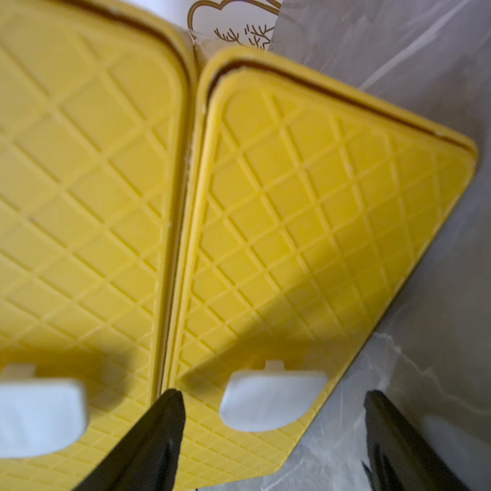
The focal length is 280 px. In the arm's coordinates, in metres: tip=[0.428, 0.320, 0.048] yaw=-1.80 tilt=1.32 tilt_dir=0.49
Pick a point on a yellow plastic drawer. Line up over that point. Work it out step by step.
Yellow plastic drawer: pixel (329, 183)
Where the gripper would land: (269, 405)
Offset right in the image ≈ 0.051 m
Offset up in the image ≈ 0.052 m
Image right, in the arm's axes = (cos(yaw), sin(yaw)) = (cos(-1.80), sin(-1.80)) = (-0.227, -0.974)
Image up, in the arm's axes = (-sin(yaw), cos(yaw)) = (0.974, -0.227)
Move = offset right × image right + offset up × image up = 0.051 × (-0.227, -0.974) + 0.052 × (0.974, -0.227) = (0.039, -0.061) m
Goal = tip + move = (0.428, 0.320) + (0.039, -0.061) = (0.467, 0.259) m
Distance to move = √(0.039² + (-0.061)²) = 0.072 m
Lined up before the move (within 0.02 m)? 0.072 ≥ 0.02, so no
